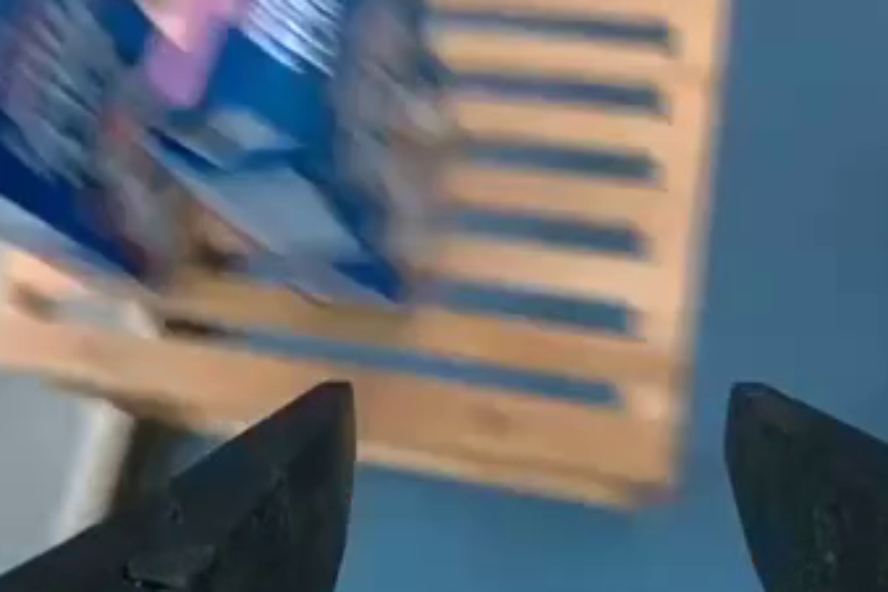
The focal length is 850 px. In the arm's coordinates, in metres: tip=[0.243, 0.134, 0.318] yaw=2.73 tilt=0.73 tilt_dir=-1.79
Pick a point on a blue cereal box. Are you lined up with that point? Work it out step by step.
Blue cereal box: at (305, 129)
Going straight down, the gripper lands at: (606, 546)
Gap right in the image: about -0.049 m
Gap up in the image: about 0.067 m
Image right, in the arm's axes = (cos(yaw), sin(yaw)) = (cos(2.73), sin(2.73)) = (-0.916, 0.400)
Image up, in the arm's axes = (-sin(yaw), cos(yaw)) = (-0.400, -0.916)
Move = gap right * image right + gap up * image up = -0.049 * (-0.916, 0.400) + 0.067 * (-0.400, -0.916) = (0.018, -0.081) m
Target = tip + move = (0.243, 0.134) + (0.018, -0.081) = (0.261, 0.053) m
Distance to move = sqrt(0.018^2 + (-0.081)^2) = 0.083 m
Lined up (within 0.02 m)? 0.083 >= 0.02, so no
